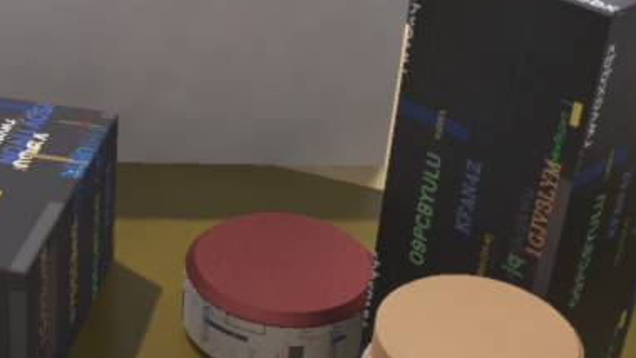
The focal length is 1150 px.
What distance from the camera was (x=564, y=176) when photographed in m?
0.351

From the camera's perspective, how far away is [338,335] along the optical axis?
18.71 inches

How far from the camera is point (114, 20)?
1.921 ft

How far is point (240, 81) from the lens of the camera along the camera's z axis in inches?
24.19

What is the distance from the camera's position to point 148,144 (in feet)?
2.048

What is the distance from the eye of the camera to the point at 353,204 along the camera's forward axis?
2.018ft

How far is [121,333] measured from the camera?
0.497 metres

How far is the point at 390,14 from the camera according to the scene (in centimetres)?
61.0
